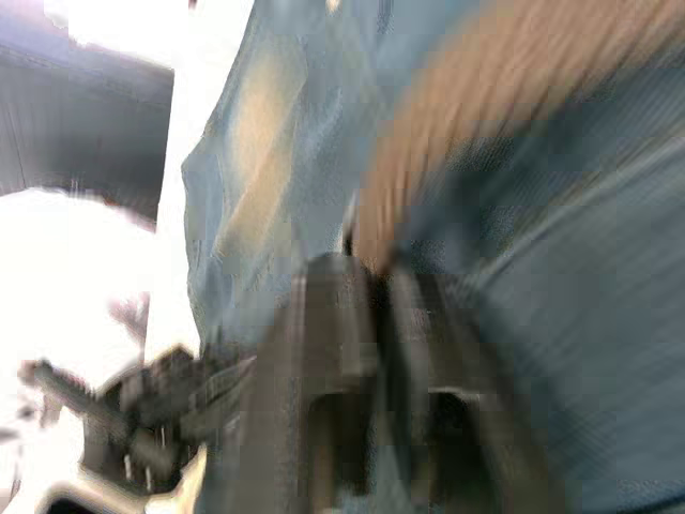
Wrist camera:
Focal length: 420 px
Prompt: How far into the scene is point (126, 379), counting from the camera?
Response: The estimated depth of point (126, 379) from the camera is 18.2 centimeters.

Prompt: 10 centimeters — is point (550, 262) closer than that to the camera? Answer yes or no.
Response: yes

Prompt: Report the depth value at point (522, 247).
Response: Looking through the camera, point (522, 247) is about 8.8 centimeters away.

